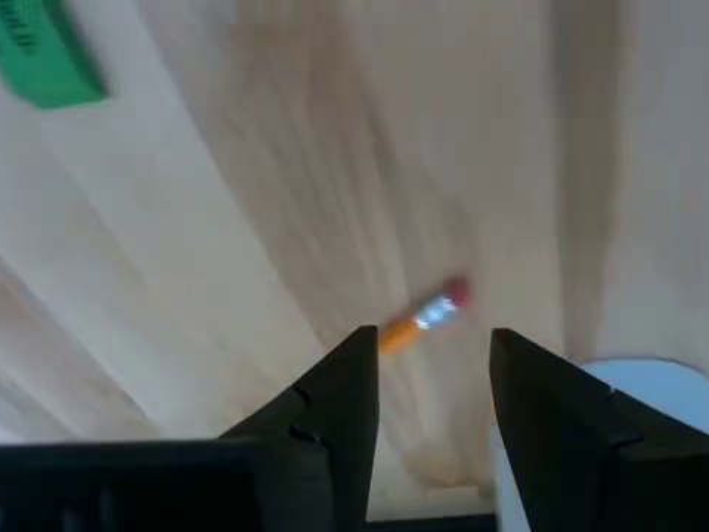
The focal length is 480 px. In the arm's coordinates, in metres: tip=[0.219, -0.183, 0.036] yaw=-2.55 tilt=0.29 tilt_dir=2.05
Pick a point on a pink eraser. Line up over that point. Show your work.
Pink eraser: at (457, 291)
Going straight down, the gripper lands at: (437, 244)
Offset right in the picture ~ 0.007 m
Offset up in the picture ~ -0.018 m
Picture right, in the arm's axes = (cos(yaw), sin(yaw)) = (cos(-2.55), sin(-2.55)) = (-0.830, -0.558)
Picture up, in the arm's axes = (-sin(yaw), cos(yaw)) = (0.558, -0.830)
Move = offset right * picture right + offset up * picture up = 0.007 * (-0.830, -0.558) + (-0.018) * (0.558, -0.830) = (-0.016, 0.011) m
Target = tip + move = (0.219, -0.183) + (-0.016, 0.011) = (0.203, -0.172) m
Length of the move = sqrt((-0.016)**2 + 0.011**2) = 0.019 m
Already lined up (within 0.02 m)? 0.019 < 0.02, so yes
